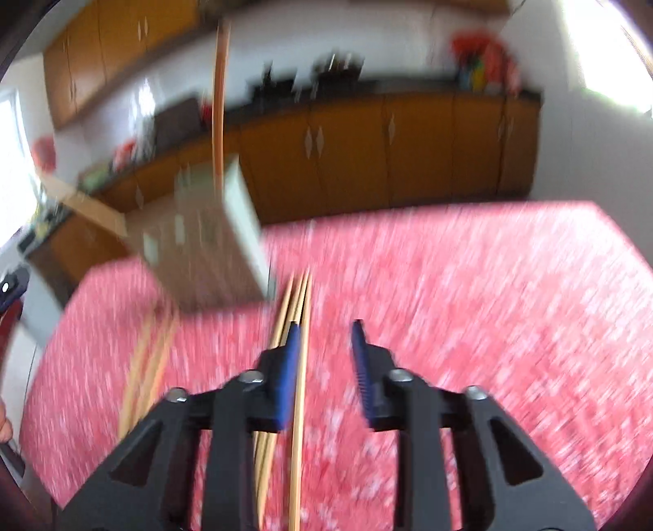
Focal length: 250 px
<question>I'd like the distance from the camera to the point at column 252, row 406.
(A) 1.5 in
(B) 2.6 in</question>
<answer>B</answer>
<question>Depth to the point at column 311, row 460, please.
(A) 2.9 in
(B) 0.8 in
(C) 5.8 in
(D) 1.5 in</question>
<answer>C</answer>
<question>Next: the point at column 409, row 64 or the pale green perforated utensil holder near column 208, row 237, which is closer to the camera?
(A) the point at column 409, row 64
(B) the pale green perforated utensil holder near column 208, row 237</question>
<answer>B</answer>
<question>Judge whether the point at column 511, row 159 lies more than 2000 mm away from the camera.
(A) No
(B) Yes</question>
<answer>A</answer>
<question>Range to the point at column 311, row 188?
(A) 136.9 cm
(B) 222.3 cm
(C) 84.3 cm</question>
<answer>A</answer>
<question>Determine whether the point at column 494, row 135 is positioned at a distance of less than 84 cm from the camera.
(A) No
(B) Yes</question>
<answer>A</answer>
